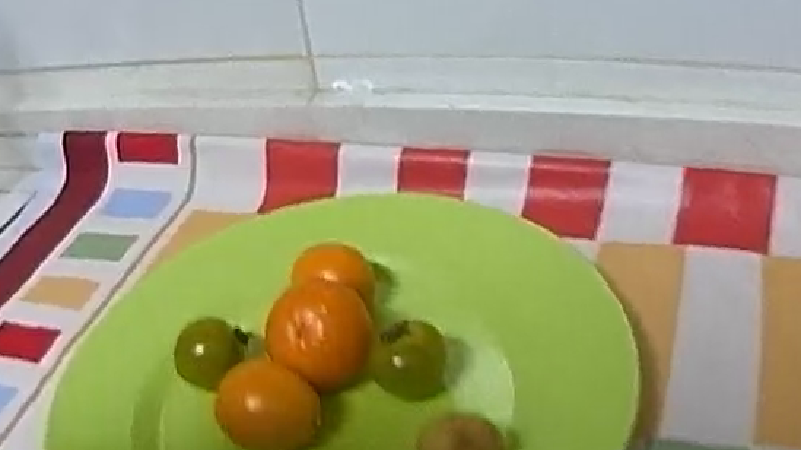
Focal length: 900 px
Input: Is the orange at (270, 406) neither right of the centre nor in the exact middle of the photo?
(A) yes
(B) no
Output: A
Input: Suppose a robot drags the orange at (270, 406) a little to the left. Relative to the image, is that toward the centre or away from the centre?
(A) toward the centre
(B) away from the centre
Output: B
